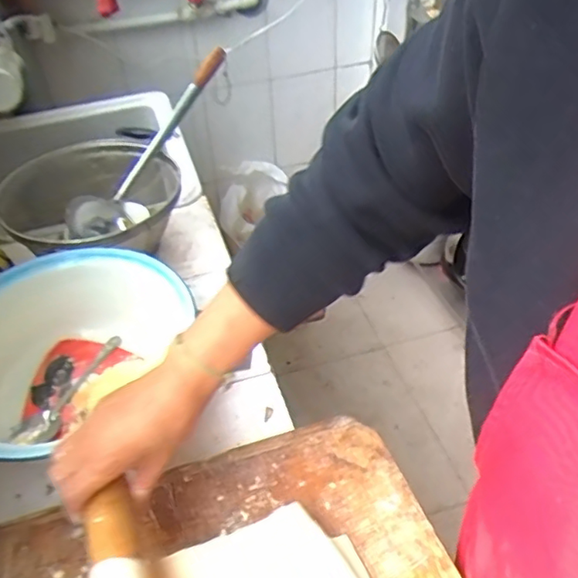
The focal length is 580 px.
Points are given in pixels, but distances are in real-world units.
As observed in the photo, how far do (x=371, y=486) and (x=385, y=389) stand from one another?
98.7 cm

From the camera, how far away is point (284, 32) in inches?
57.08

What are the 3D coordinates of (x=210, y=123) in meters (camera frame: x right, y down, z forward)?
(-0.193, -0.408, 1.420)

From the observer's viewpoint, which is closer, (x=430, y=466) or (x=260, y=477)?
(x=260, y=477)

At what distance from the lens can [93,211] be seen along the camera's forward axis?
76.7 centimetres

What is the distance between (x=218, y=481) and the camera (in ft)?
1.803

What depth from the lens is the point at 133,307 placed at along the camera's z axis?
0.733 m

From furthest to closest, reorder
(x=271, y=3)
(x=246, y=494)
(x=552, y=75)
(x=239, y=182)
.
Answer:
(x=239, y=182) > (x=271, y=3) > (x=246, y=494) > (x=552, y=75)

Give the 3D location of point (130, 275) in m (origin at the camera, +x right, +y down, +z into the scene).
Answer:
(-0.195, -0.017, 0.714)

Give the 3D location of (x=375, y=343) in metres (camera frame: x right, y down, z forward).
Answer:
(0.240, 0.151, 1.596)

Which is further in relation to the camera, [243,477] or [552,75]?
[243,477]

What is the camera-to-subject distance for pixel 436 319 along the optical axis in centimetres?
162.1

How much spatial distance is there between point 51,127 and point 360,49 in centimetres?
88.8

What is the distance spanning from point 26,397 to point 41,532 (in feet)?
0.597

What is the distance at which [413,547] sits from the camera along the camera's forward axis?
0.496 metres

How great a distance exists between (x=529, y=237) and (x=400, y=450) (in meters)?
1.258

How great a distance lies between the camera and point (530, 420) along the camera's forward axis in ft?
0.684

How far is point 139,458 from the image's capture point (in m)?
0.426

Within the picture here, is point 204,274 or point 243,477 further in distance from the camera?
point 204,274

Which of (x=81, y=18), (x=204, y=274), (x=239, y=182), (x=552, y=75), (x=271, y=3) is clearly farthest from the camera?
(x=239, y=182)

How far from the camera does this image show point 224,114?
4.734ft

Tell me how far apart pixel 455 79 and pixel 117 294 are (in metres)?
0.542

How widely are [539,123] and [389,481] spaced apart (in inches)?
16.29
